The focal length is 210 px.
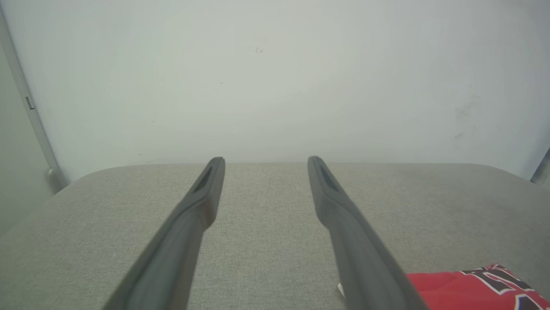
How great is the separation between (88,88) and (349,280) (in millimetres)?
783

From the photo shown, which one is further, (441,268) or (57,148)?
(57,148)

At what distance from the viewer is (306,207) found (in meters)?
0.35

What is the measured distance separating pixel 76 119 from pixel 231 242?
0.67 m

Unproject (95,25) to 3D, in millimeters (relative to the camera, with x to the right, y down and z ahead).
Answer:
(-460, -316, 516)

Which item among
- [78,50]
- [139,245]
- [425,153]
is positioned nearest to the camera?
[139,245]

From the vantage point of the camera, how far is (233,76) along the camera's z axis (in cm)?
60.1

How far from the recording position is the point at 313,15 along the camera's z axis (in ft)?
1.83

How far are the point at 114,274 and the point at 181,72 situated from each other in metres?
0.51

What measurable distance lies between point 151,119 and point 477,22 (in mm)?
1027

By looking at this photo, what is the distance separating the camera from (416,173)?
483mm

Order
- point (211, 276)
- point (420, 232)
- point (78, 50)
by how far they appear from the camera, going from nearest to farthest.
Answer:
1. point (211, 276)
2. point (420, 232)
3. point (78, 50)

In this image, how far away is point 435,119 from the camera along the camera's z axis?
71.8cm

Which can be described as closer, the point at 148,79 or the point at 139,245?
the point at 139,245

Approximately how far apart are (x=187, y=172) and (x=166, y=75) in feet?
1.01

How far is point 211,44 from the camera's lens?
0.56 m

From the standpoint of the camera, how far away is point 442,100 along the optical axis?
693 millimetres

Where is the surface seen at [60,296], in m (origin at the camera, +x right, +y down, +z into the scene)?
(-0.224, 0.155, 0.203)

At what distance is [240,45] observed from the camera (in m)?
0.57

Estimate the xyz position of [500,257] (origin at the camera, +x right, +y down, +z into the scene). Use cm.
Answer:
(31.1, 15.0, 27.0)

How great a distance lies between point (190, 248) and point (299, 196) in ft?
1.06

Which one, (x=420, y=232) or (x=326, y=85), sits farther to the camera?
(x=326, y=85)

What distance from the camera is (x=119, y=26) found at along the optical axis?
523 millimetres
